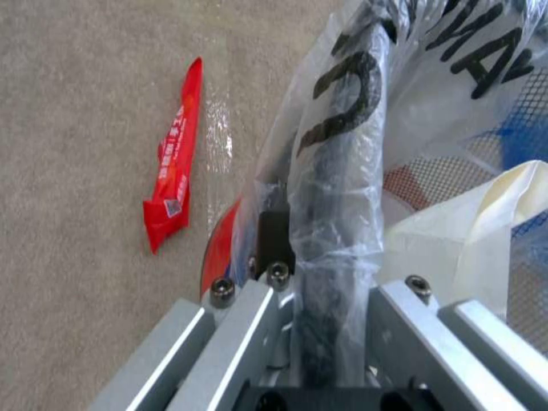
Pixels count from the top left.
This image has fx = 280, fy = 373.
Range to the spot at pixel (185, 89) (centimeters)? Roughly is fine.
~44 cm

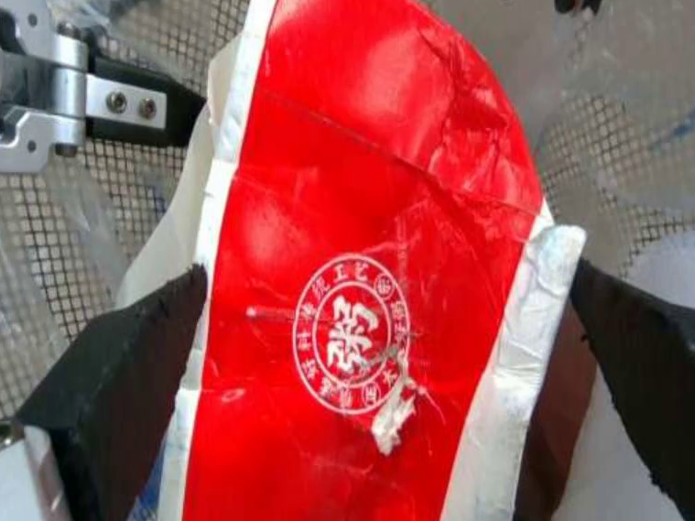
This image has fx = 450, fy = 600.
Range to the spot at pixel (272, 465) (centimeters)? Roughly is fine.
~13 cm

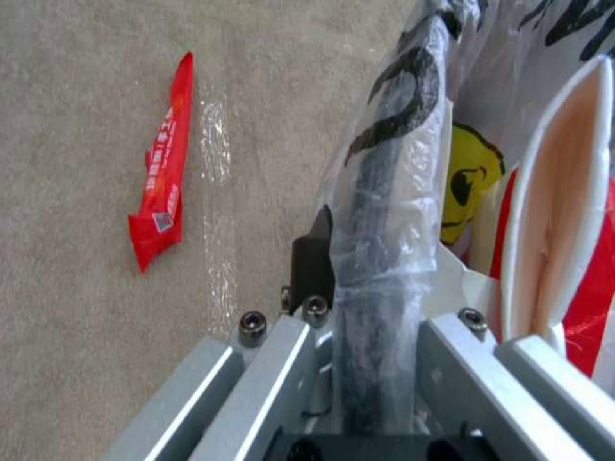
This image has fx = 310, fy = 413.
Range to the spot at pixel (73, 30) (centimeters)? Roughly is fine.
~42 cm

